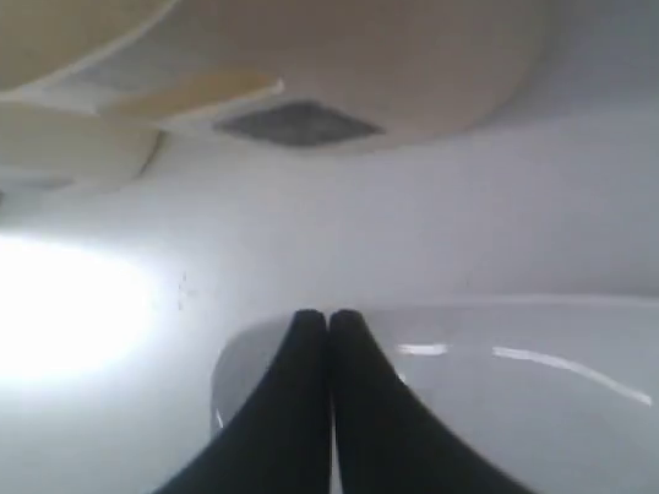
Q: Pixel 330,280 is how far from the camera?
(A) 278mm (B) 77mm (C) 146mm
A: (A)
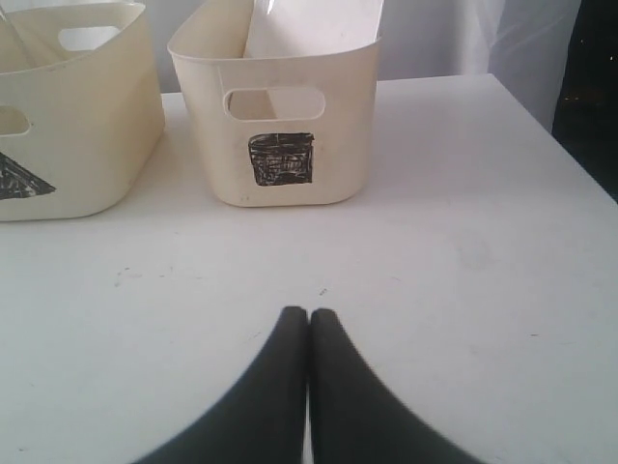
Q: Pixel 318,239 is how far from the camera?
(A) 411mm (B) 204mm (C) 101mm (D) 50mm
A: (A)
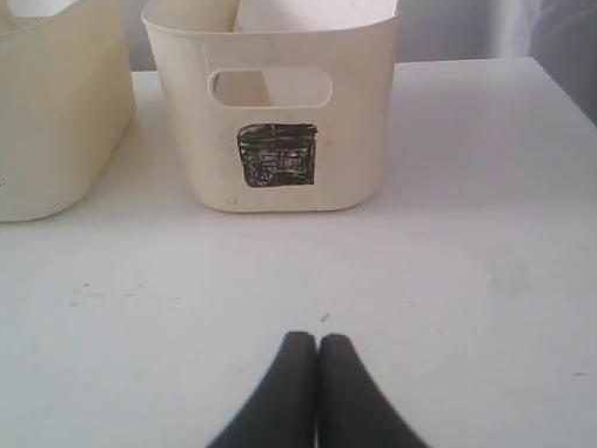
Q: Pixel 442,243 is how far from the camera?
(A) 210mm (B) 55mm (C) 410mm (D) 108mm
A: (C)
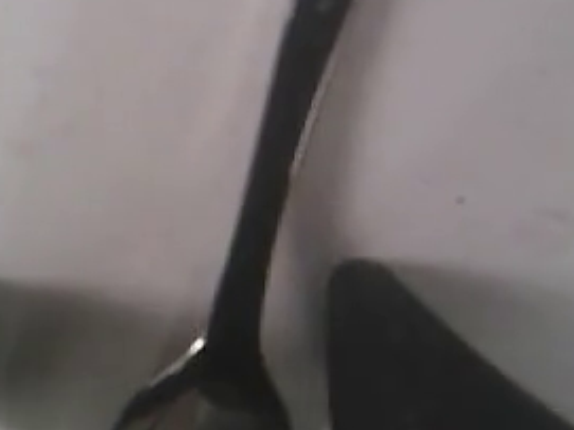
Q: Pixel 570,70 is how far from the camera?
(A) 114mm (B) 68mm
A: (A)
